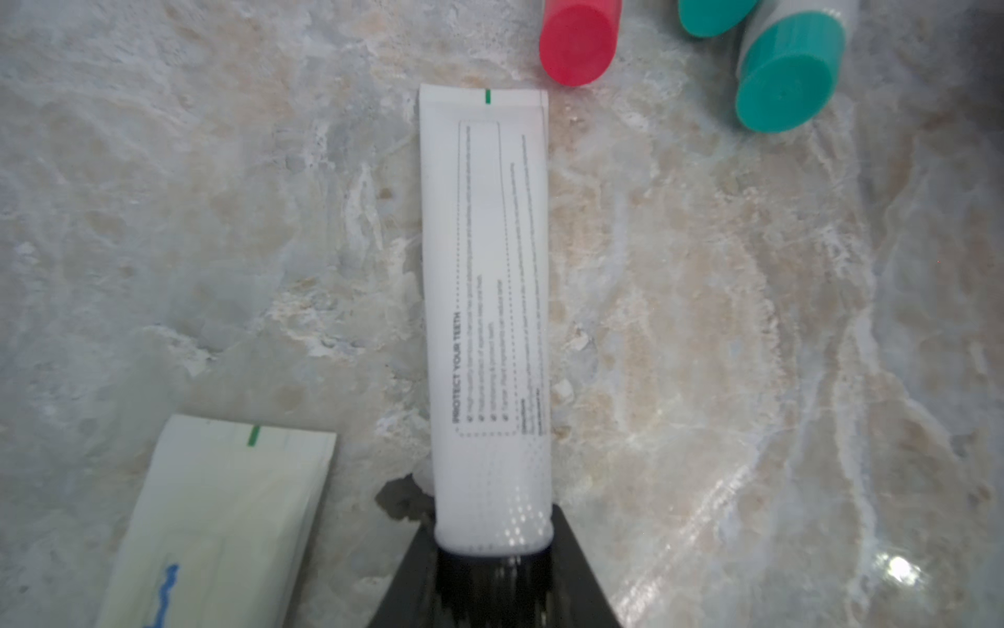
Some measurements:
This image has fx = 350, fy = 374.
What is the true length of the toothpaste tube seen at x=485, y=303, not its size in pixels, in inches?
It comes to about 5.2 inches.
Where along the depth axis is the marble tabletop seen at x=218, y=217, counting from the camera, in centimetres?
It's roughly 12.1 centimetres from the lens.
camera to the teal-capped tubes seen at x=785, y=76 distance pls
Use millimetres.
Its depth is about 116 millimetres.
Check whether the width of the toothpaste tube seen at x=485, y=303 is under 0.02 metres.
no
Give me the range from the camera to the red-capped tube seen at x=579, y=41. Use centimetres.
About 12.0 centimetres.
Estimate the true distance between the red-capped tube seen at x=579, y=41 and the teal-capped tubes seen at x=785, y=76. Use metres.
Somewhere around 0.069 metres.
